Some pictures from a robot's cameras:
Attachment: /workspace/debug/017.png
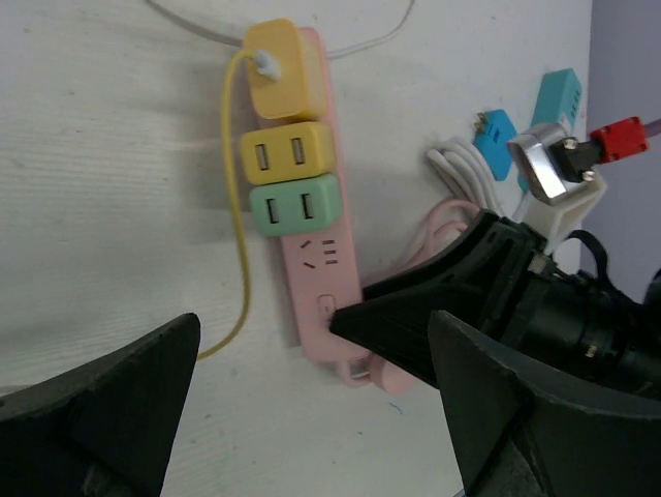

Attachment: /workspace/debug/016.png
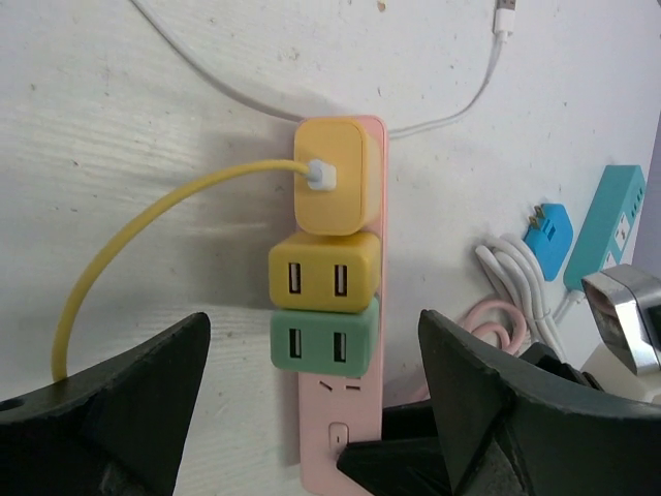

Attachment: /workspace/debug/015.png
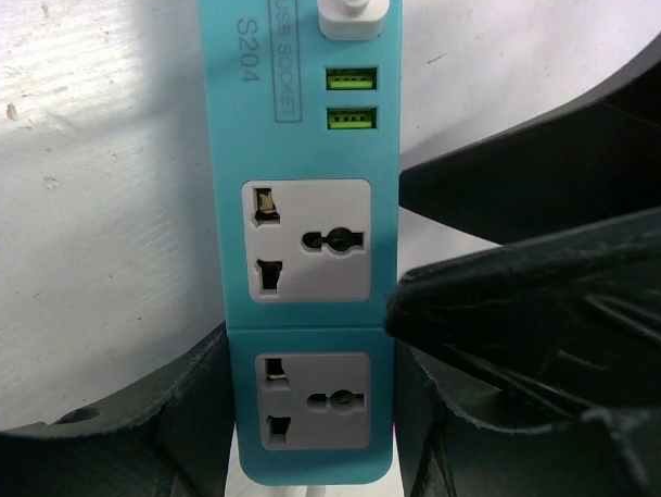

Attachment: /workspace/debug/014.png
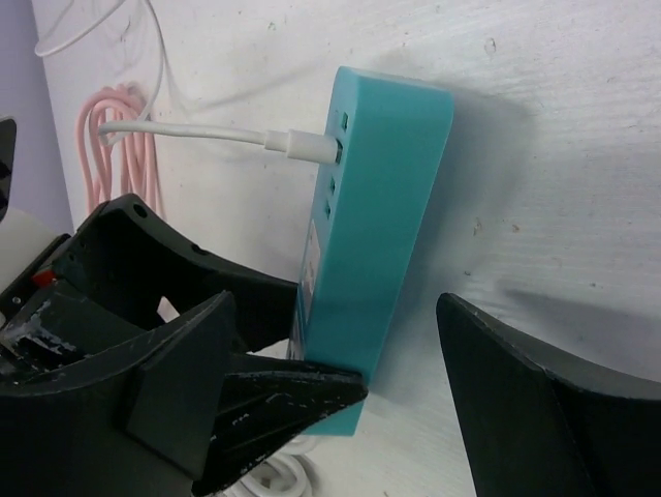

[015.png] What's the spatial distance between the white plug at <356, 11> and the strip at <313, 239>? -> Approximately 2.2in.
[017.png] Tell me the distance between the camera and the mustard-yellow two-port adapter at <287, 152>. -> Approximately 7.6in.
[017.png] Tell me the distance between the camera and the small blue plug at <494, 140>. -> Approximately 16.1in.
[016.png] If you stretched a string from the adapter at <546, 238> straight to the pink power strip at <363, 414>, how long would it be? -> Approximately 10.0in.
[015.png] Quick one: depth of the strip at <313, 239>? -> Approximately 4.6in.
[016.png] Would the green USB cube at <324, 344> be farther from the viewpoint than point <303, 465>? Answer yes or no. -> No.
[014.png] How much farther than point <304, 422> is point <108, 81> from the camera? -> Approximately 9.4in.
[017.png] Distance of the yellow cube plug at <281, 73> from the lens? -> Approximately 7.3in.
